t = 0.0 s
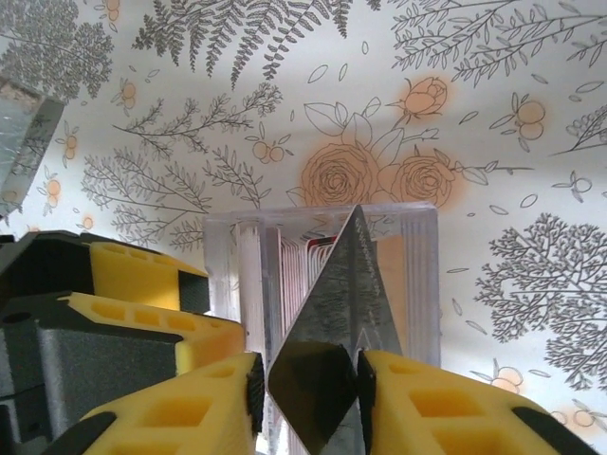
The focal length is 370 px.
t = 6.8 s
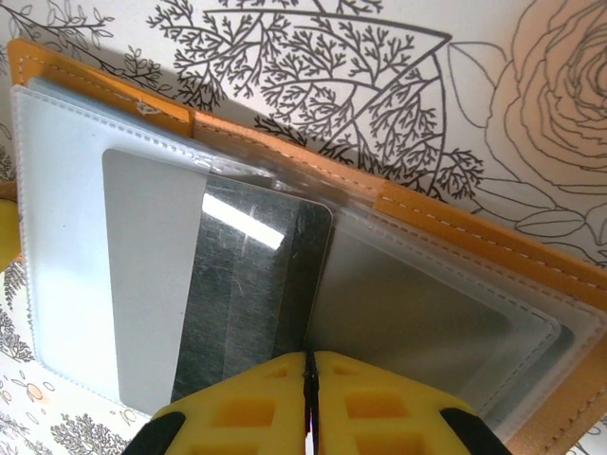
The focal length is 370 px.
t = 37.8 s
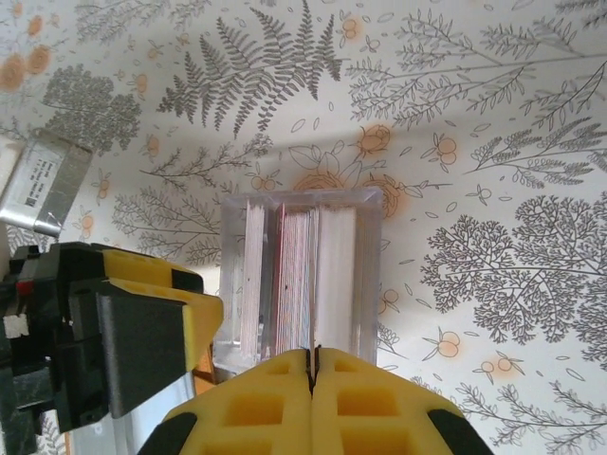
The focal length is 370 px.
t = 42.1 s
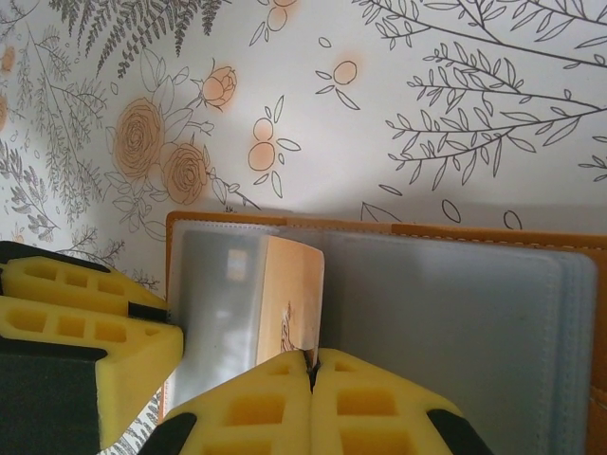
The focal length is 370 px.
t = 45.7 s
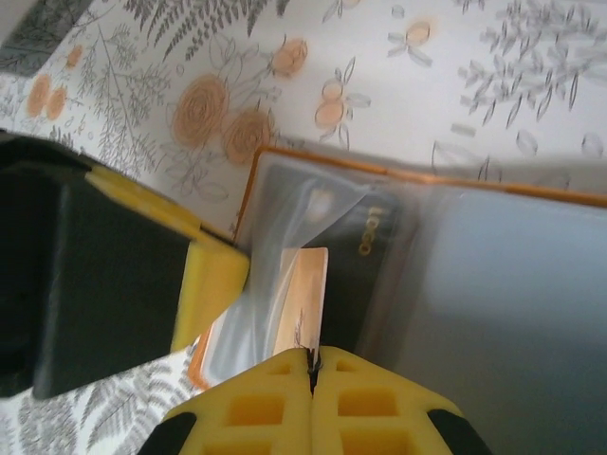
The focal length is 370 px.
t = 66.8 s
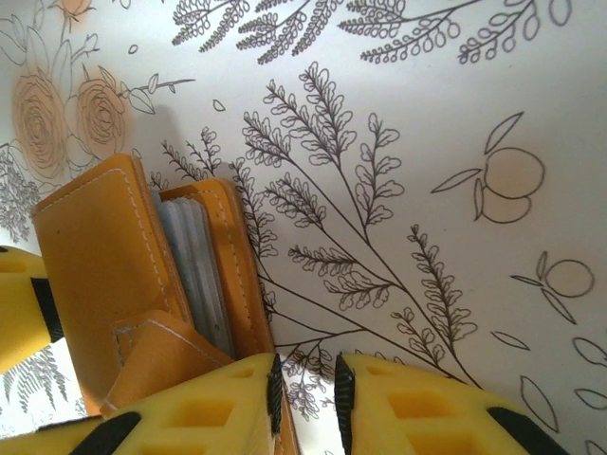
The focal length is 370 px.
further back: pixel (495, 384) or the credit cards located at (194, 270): The credit cards located at (194, 270)
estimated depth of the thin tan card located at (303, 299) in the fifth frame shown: 4.4 inches
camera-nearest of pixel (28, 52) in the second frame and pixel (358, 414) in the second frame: Pixel (358, 414) in the second frame
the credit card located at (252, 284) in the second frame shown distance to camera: 3.5 inches
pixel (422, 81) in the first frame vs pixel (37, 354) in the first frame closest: Pixel (37, 354) in the first frame
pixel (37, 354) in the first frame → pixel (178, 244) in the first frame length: 5.1 inches
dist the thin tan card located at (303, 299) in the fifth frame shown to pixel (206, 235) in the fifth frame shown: 1.6 inches
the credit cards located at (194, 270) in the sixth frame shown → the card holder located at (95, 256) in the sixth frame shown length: 1.1 inches
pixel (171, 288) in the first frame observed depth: 7.1 inches
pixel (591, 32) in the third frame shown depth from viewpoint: 8.0 inches
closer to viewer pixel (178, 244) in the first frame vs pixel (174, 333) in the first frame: Pixel (174, 333) in the first frame
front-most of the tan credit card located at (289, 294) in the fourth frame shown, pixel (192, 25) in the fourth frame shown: The tan credit card located at (289, 294) in the fourth frame shown
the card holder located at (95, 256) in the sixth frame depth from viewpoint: 3.9 inches
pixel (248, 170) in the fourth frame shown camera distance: 5.6 inches
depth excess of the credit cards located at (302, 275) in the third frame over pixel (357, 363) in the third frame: 4.0 inches
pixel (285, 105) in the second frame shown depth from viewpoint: 3.1 inches
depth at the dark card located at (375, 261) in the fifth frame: 4.8 inches
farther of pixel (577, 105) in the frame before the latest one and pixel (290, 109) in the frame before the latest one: Pixel (290, 109) in the frame before the latest one
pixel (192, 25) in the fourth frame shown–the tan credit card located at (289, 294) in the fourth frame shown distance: 5.1 inches
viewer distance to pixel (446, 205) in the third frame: 8.8 inches
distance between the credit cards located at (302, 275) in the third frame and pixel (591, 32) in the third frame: 8.2 inches
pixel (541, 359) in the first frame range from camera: 6.2 inches
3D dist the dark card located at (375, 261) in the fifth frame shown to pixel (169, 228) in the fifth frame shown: 2.6 inches
